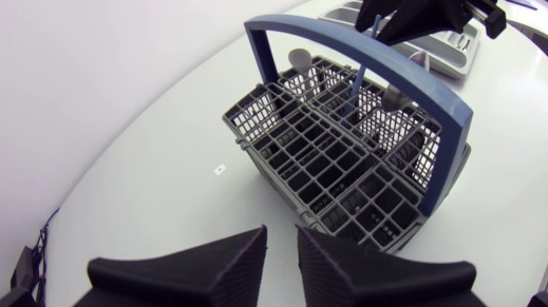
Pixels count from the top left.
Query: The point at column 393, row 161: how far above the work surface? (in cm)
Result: 11.8 cm
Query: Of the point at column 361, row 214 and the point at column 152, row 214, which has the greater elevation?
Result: The point at column 361, row 214
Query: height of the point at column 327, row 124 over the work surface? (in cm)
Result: 11.8 cm
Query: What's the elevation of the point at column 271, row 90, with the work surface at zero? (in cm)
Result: 11.9 cm
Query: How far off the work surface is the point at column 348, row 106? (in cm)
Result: 11.9 cm
